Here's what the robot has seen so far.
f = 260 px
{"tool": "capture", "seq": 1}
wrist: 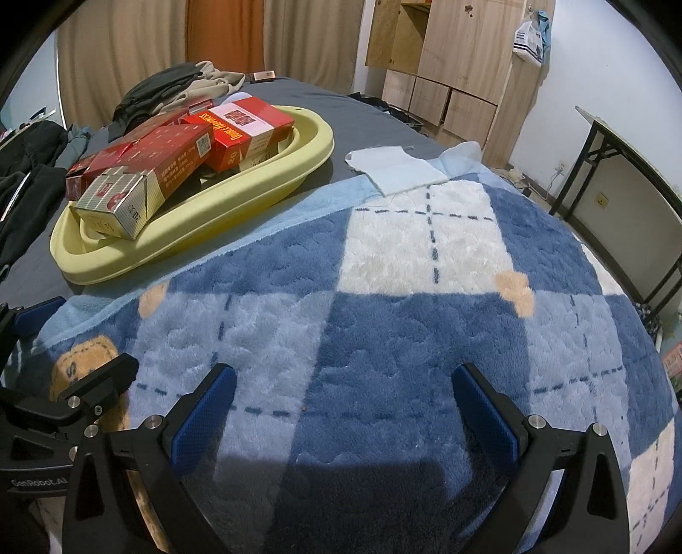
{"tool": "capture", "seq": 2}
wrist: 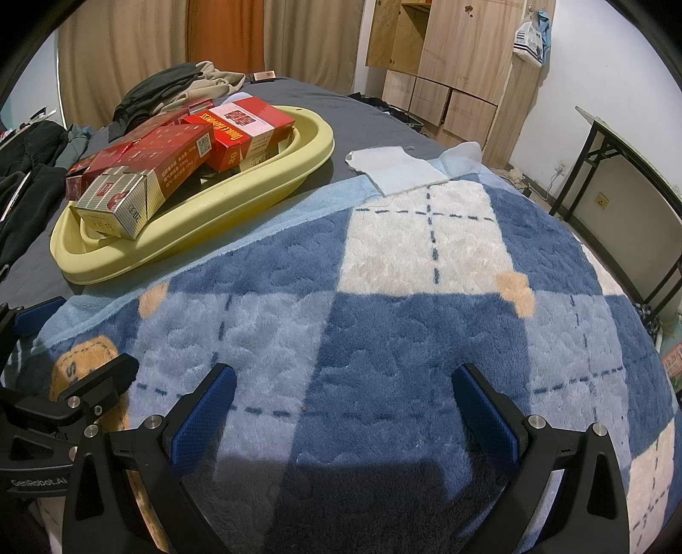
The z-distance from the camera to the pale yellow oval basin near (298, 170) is 0.192 m.
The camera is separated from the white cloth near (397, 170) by 0.219 m.
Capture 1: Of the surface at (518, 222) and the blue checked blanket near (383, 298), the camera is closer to the blue checked blanket near (383, 298).
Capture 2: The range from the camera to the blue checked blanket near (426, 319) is 0.130 m.
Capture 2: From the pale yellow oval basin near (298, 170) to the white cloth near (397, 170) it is 0.089 m.
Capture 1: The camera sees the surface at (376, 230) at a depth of 0.169 m.
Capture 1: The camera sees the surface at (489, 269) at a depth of 0.152 m.
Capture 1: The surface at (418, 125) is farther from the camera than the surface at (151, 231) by 1.465 m.
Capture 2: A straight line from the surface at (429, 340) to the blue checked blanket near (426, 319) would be 0.012 m long.
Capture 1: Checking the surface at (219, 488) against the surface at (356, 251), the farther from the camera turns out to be the surface at (356, 251).
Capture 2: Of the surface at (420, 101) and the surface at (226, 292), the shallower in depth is the surface at (226, 292).
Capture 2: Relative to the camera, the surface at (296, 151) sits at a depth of 0.197 m.
